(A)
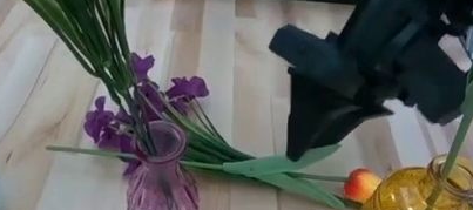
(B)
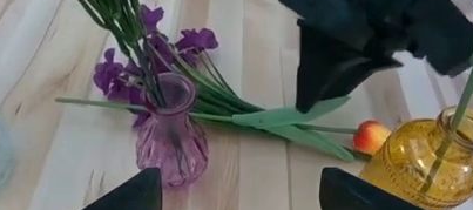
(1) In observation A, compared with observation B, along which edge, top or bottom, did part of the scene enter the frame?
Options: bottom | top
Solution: top
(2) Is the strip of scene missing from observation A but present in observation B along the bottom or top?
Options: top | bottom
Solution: bottom
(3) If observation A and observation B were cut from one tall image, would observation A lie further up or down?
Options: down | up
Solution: up
